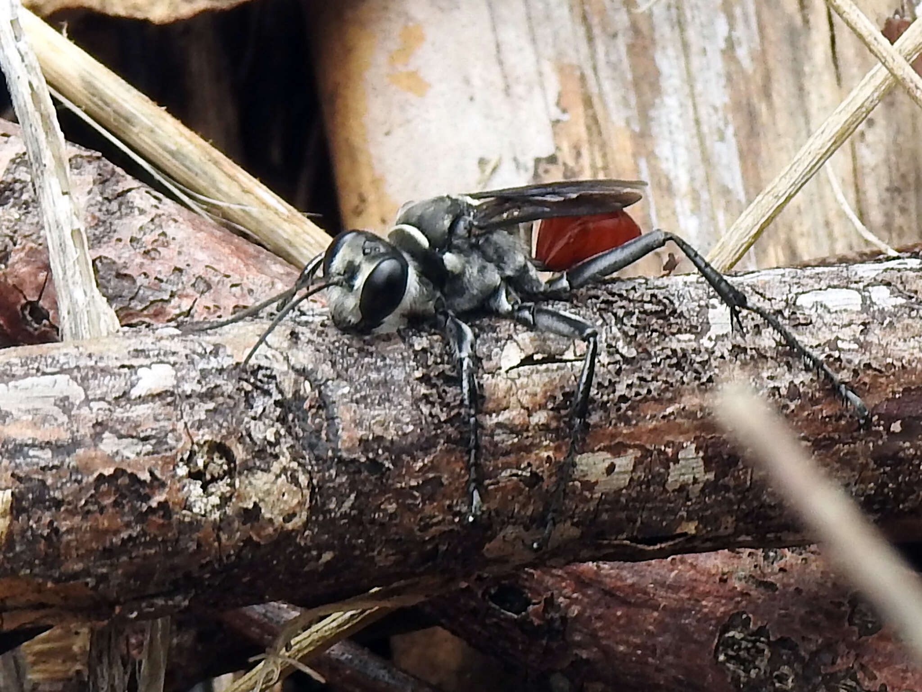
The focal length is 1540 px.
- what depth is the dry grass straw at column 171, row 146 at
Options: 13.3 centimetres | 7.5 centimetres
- 7.5 centimetres
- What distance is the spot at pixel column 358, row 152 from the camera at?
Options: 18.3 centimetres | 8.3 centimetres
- 8.3 centimetres
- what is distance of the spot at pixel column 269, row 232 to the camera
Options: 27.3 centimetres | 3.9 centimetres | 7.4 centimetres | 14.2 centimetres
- 7.4 centimetres
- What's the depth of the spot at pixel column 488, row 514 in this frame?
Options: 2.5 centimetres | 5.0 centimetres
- 5.0 centimetres
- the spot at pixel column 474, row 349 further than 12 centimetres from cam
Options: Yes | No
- No
